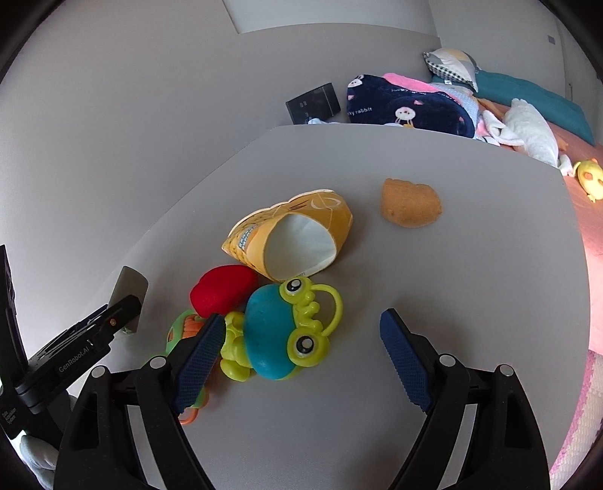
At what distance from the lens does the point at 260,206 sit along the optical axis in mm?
231

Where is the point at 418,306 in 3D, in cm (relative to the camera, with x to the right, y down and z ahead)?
(6.6, 3.0, 11.8)

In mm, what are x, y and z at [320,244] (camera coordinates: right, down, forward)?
(11, -5, 129)

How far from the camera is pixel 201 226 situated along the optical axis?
247 mm

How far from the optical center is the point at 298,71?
393 millimetres

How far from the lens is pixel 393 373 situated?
100 mm

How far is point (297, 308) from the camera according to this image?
0.369 ft

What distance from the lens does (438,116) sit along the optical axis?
338 millimetres

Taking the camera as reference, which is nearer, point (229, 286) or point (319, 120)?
point (229, 286)

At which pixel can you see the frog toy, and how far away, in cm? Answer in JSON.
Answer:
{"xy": [279, 336], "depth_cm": 10.4}

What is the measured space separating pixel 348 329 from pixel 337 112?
568 millimetres

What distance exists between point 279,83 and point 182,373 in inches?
19.51

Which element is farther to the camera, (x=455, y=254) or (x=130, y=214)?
(x=130, y=214)

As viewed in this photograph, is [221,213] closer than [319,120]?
Yes

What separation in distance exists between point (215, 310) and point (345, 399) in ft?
0.30

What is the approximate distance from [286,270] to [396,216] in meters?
0.08

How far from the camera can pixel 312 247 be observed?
13.0 cm

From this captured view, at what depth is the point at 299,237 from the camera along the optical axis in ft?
0.41
